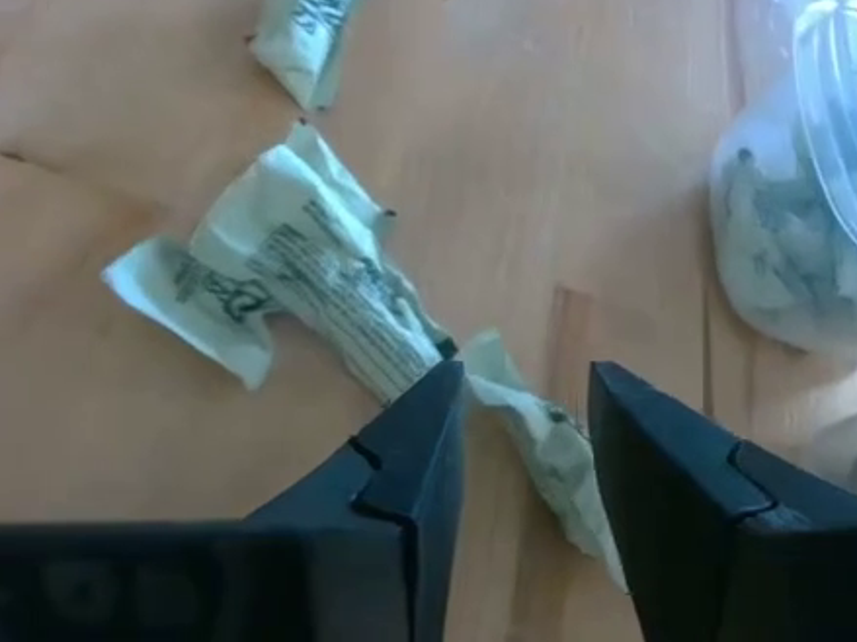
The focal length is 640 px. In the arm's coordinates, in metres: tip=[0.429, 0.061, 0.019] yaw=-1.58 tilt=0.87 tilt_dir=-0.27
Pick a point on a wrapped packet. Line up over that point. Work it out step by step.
Wrapped packet: pixel (531, 441)
Spot straight below the gripper: (494, 431)
Offset right in the picture: about 0.006 m
Offset up in the picture: about -0.003 m
Picture right, in the arm's axes = (cos(yaw), sin(yaw)) = (cos(-1.58), sin(-1.58)) = (-0.009, -1.000)
Picture up, in the arm's axes = (-sin(yaw), cos(yaw)) = (1.000, -0.009)
Move = offset right * picture right + offset up * picture up = 0.006 * (-0.009, -1.000) + (-0.003) * (1.000, -0.009) = (-0.003, -0.006) m
Target = tip + move = (0.429, 0.061) + (-0.003, -0.006) = (0.426, 0.055) m
Distance to move = sqrt((-0.003)^2 + (-0.006)^2) = 0.007 m
Lined up before the move (within 0.02 m)? 0.007 < 0.02, so yes
